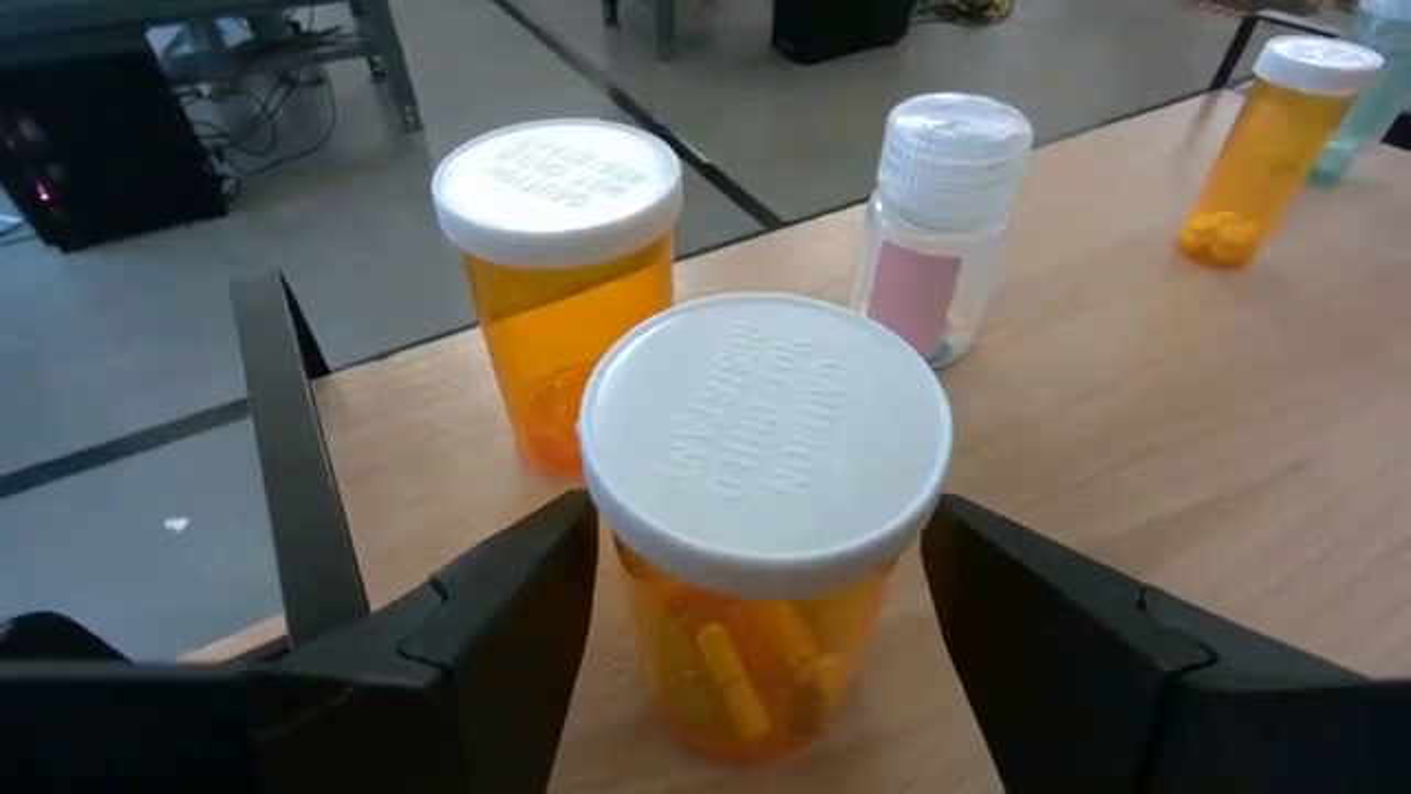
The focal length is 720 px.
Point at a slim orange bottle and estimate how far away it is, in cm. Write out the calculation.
Pixel: (1262, 144)
Endpoints: (1234, 124), (1308, 172)
Apparent span = √((1308 - 1234)² + (172 - 124)²) = 88 px
Actual span ≈ 2.4 cm
Depth = focal length · actual span / apparent span = 720 · 2.4 / 88 = 19.6 cm
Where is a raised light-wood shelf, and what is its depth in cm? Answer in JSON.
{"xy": [1147, 417], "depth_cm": 17.8}
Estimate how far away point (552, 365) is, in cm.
14.1
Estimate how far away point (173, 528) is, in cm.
140.7
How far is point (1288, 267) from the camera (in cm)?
22.5
